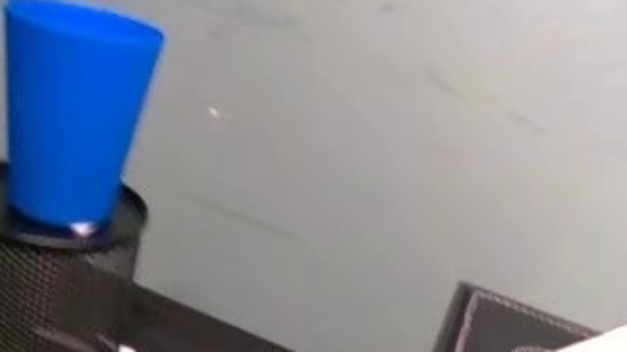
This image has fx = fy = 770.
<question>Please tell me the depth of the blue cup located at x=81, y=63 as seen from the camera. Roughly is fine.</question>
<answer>283 mm.</answer>
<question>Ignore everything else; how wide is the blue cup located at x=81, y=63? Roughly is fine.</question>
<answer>50 mm.</answer>
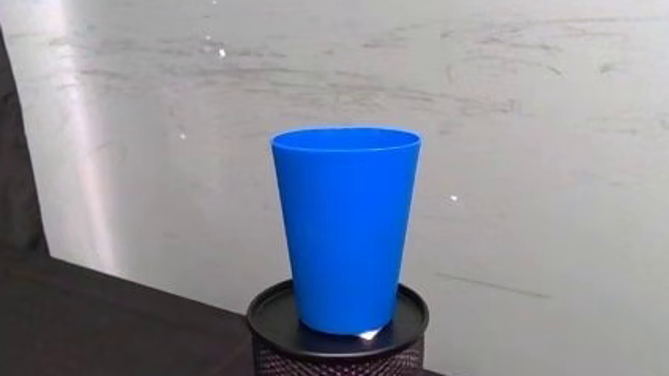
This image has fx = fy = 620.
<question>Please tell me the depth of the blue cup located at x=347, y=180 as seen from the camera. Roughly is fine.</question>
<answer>237 mm.</answer>
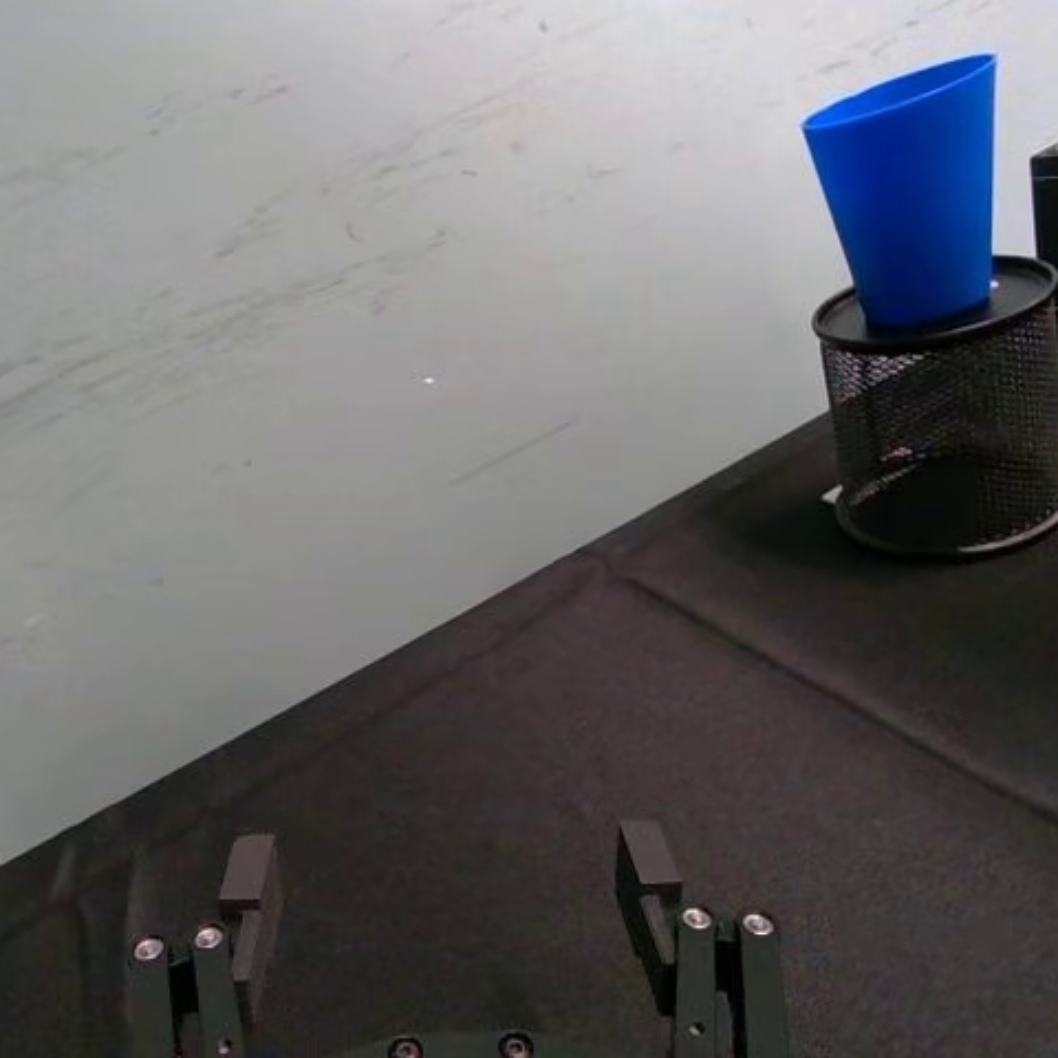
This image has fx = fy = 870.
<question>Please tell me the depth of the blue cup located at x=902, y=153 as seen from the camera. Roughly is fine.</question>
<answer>300 mm.</answer>
